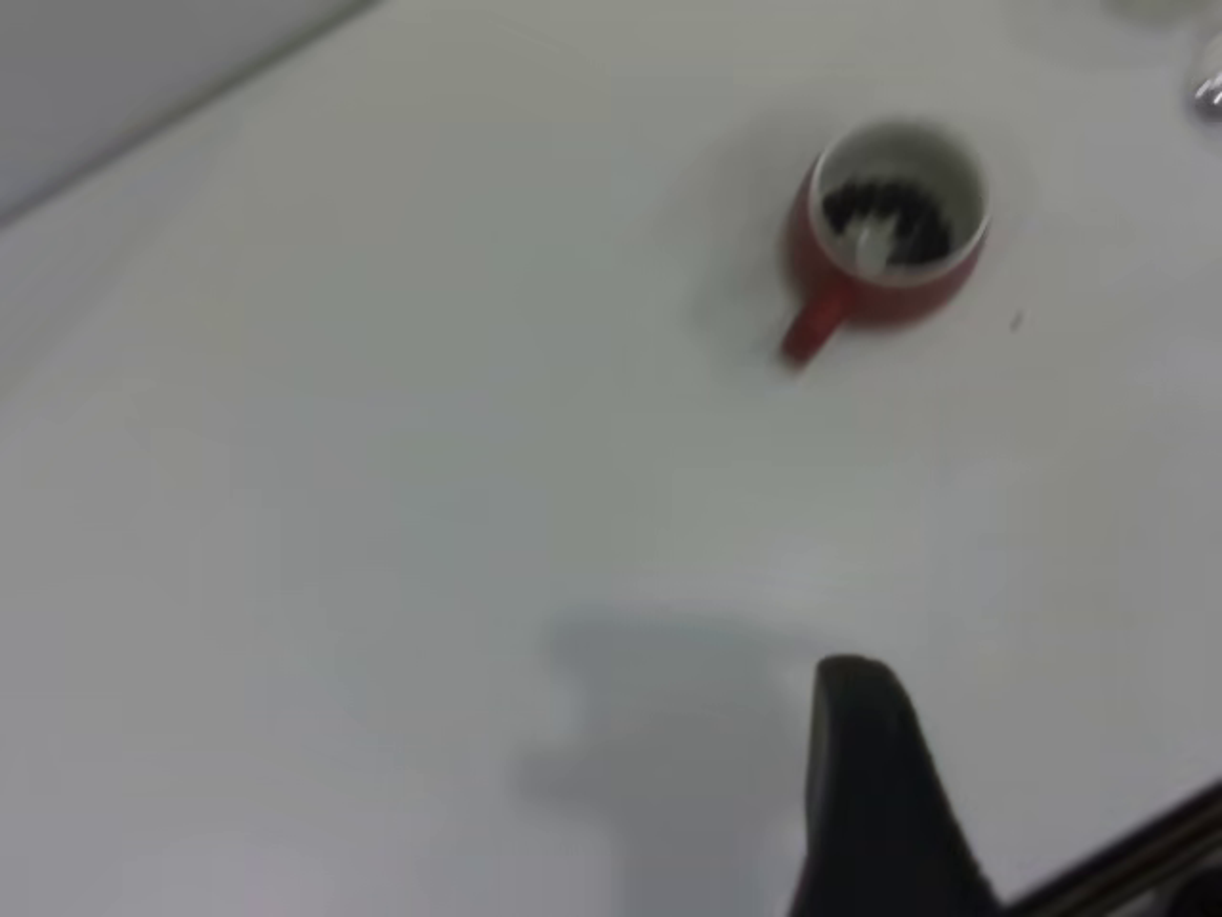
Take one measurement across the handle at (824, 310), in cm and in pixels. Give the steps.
Real size ≈ 4.8 cm
Endpoints: (786, 359), (848, 282)
Size in pixels = √((848 - 786)² + (359 - 282)²) = 99 px
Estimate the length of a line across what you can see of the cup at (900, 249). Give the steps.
Real size ≈ 8.2 cm
Endpoints: (803, 234), (976, 262)
Size in pixels = √((976 - 803)² + (262 - 234)²) = 175 px
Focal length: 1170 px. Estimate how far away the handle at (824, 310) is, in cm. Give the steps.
Depth = focal length · real size / size in pixels = 1170 · 4.8 / 99 = 56.7 cm
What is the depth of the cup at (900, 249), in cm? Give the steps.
Depth = focal length · real size / size in pixels = 1170 · 8.2 / 175 = 54.8 cm
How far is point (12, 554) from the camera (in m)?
0.627
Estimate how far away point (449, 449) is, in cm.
62.0
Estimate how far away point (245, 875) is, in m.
0.595
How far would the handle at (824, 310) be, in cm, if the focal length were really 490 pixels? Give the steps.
Depth = focal length · real size / size in pixels = 490 · 4.8 / 99 = 23.8 cm
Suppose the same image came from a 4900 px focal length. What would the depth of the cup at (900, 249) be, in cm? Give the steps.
Depth = focal length · real size / size in pixels = 4900 · 8.2 / 175 = 229.6 cm
